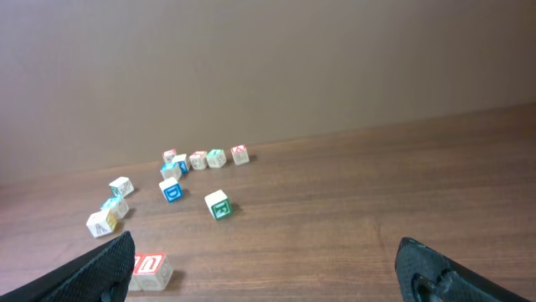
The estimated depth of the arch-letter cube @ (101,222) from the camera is 438 mm.
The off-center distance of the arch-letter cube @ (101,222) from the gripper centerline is 267 mm to the left.
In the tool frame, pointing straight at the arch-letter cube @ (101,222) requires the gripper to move down.
